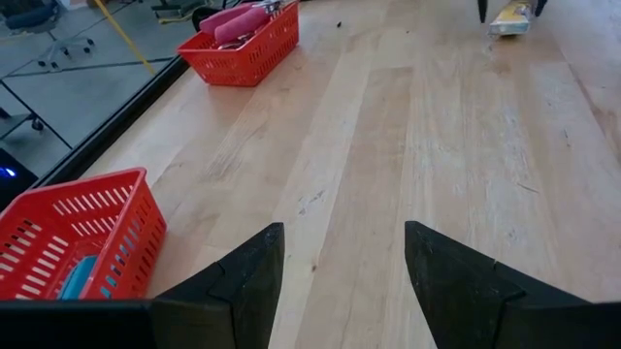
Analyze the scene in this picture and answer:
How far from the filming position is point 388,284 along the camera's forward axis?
0.186m

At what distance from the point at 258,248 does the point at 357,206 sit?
153 millimetres

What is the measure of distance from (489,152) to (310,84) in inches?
8.28

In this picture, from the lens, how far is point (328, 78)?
36.9cm

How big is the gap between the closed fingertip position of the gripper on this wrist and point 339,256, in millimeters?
101

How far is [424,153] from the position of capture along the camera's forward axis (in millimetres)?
252

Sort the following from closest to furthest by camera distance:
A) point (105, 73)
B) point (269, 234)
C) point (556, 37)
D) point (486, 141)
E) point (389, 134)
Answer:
point (269, 234)
point (486, 141)
point (389, 134)
point (556, 37)
point (105, 73)

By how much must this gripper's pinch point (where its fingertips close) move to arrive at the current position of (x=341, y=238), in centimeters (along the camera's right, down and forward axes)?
(0.9, 2.2, 10.5)

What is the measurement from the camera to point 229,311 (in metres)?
0.058

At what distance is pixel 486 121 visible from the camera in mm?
261

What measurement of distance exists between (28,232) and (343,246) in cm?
24.0

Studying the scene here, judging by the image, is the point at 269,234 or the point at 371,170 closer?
the point at 269,234

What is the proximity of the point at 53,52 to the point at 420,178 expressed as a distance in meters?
4.880

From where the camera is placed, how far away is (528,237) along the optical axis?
18.6cm

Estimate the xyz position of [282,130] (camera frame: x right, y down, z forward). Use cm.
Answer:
(-3.0, -4.9, 31.7)

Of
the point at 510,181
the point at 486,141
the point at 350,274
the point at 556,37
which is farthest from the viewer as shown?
the point at 556,37

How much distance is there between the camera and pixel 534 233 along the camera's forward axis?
0.187 meters

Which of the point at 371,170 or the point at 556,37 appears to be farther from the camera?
the point at 556,37

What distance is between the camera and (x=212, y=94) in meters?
0.410

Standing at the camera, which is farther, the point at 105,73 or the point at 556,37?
the point at 105,73

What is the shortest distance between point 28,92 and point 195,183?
410.4cm

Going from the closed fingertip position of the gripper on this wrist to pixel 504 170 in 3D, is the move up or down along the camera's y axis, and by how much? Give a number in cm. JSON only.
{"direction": "up", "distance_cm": 2.5}

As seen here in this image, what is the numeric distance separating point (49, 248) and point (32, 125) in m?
3.177

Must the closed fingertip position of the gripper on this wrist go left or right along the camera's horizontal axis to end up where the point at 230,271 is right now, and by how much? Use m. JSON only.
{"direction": "left", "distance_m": 0.029}

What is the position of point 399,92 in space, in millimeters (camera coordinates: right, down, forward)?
(87, -87, 317)

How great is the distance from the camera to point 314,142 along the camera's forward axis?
0.292 meters

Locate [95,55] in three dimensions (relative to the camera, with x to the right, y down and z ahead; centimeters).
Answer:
(-244.2, -138.4, 348.9)
